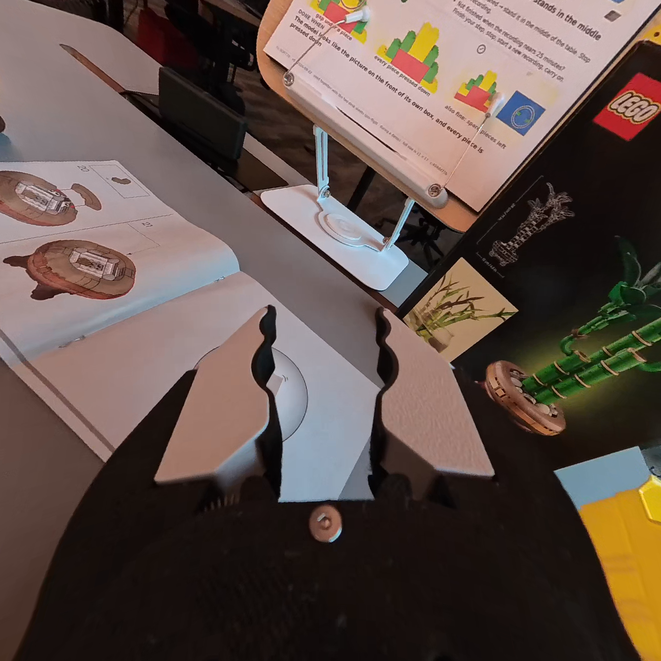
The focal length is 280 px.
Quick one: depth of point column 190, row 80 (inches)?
Approximately 101.9 in.
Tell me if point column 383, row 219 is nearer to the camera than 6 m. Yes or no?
Yes.
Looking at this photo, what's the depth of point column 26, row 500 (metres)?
Approximately 0.128 m.
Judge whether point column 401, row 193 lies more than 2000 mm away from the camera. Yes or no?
Yes.
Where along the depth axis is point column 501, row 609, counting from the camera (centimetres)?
Approximately 4.1 cm.
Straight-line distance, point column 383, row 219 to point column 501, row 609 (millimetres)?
Approximately 2646 mm.
